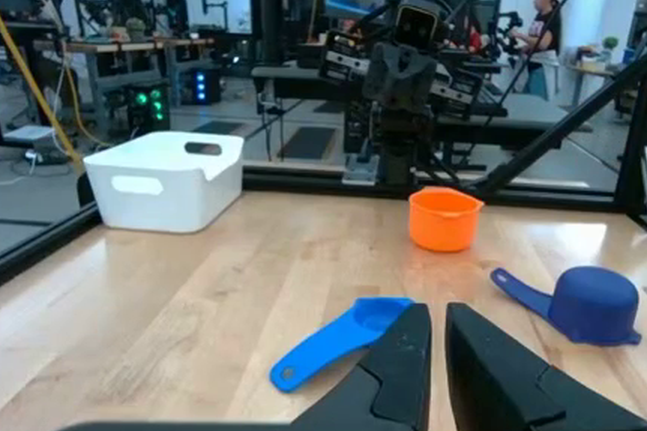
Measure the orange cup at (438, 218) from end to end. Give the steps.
Physical size ≈ 8.0 cm
Edges: (411, 209), (475, 231)
Apparent size = √((475 - 411)² + (231 - 209)²) = 68 px
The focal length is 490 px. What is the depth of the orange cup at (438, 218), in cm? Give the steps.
Distance from the camera = focal length · physical size / apparent size = 490 · 8.0 / 68 = 57.6 cm
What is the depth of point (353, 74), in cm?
56.6
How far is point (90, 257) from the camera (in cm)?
51.3
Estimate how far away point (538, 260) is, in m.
0.575
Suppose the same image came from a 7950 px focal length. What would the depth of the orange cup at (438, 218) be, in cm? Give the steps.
Distance from the camera = focal length · physical size / apparent size = 7950 · 8.0 / 68 = 935.3 cm
